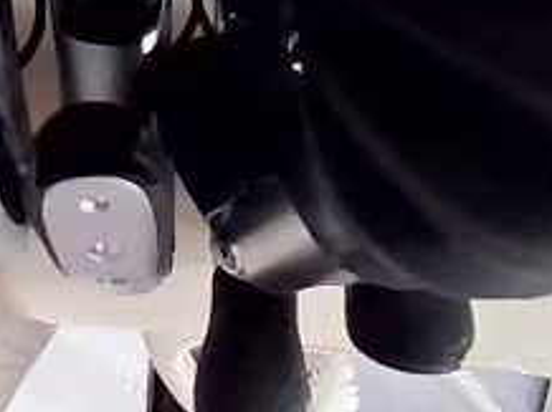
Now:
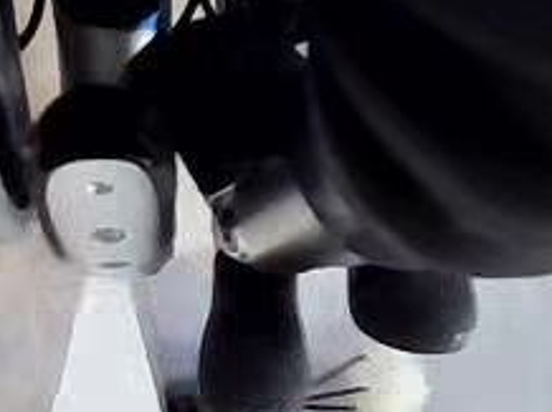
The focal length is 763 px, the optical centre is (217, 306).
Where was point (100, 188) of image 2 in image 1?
moved
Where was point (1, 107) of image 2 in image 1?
on the gripper
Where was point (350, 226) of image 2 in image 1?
on the gripper
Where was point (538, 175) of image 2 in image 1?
on the gripper
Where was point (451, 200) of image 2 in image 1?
on the gripper
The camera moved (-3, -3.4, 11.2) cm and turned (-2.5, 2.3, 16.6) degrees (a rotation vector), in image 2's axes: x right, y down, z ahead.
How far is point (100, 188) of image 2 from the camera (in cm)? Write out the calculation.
In image 1: it moved, so can't triangulate
Depth by eye ≈ 9.0 cm
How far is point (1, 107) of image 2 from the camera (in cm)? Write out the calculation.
In image 1: it moves with the camera, so can't triangulate
Depth by eye ≈ 8.7 cm
